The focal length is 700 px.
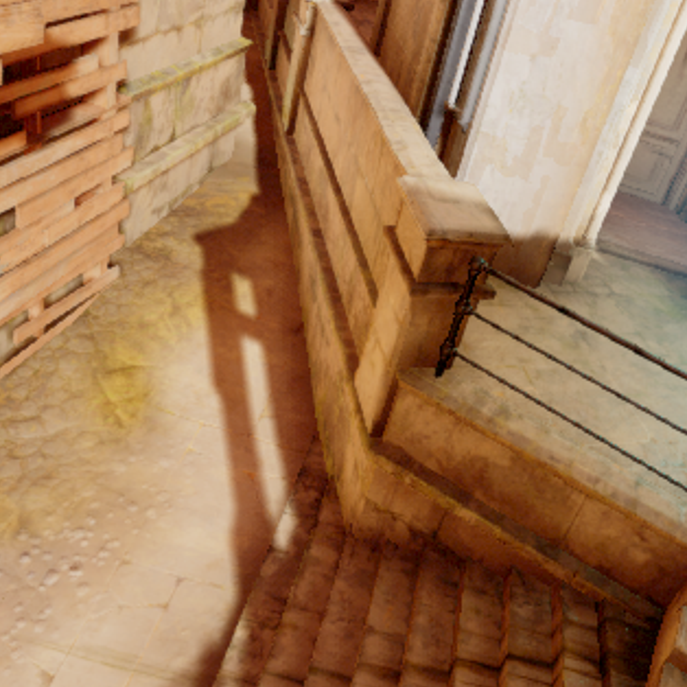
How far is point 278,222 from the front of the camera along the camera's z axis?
30.7 ft

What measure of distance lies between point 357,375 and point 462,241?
5.94 ft

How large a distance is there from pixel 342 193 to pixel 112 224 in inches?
94.8

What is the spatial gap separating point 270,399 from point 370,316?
2.14 meters

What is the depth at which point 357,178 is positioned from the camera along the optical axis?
6266 millimetres

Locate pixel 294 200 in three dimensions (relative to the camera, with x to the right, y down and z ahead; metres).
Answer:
(-0.59, -1.86, 8.97)

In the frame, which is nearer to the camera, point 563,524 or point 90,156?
point 563,524

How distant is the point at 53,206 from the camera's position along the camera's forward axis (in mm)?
6466

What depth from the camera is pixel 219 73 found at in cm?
878

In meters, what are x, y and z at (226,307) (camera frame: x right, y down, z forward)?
(-1.23, -0.46, 8.11)

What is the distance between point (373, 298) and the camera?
5555 mm

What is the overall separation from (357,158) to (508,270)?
5.61 ft

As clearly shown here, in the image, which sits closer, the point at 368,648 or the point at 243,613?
the point at 368,648

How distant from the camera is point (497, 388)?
502cm

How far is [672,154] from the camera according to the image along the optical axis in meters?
7.83

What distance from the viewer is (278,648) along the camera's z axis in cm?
549

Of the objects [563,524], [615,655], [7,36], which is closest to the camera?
[7,36]

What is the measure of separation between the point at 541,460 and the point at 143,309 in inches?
191

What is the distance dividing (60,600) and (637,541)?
4151 millimetres

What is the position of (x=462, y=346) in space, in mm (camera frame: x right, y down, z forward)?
(926, 5, 5314)

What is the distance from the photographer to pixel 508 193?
18.6 ft

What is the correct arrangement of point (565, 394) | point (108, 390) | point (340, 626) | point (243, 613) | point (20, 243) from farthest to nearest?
point (108, 390) > point (20, 243) > point (243, 613) > point (340, 626) > point (565, 394)

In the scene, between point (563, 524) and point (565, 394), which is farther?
point (565, 394)
